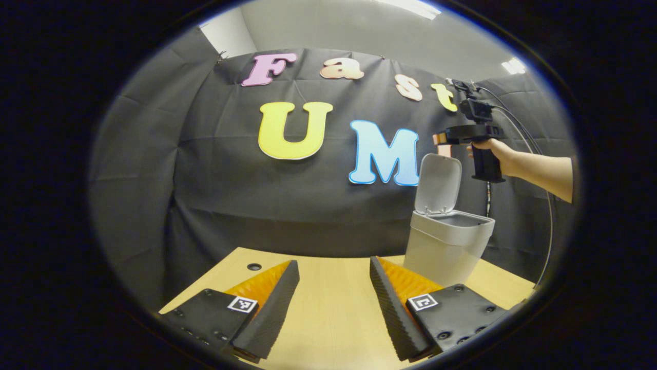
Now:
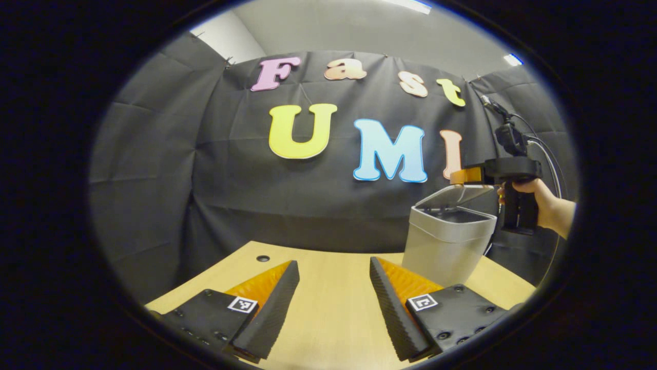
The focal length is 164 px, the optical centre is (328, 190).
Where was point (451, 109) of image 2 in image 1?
[444, 113]
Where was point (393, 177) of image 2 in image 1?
[389, 180]
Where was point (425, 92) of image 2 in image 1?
[420, 96]
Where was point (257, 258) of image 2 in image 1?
[248, 266]
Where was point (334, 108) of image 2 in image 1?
[330, 107]
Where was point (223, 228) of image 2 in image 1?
[208, 234]
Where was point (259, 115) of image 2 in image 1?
[249, 112]
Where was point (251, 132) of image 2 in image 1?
[239, 130]
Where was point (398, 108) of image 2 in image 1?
[394, 110]
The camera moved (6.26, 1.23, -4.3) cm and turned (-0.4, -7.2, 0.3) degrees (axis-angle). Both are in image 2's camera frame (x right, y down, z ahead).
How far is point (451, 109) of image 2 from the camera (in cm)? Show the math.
In image 1: (444, 113)
Lens distortion: too large to triangulate
Estimated depth ≈ 75.2 cm
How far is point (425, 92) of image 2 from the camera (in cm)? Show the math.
In image 1: (420, 96)
Lens distortion: too large to triangulate
Estimated depth ≈ 75.1 cm
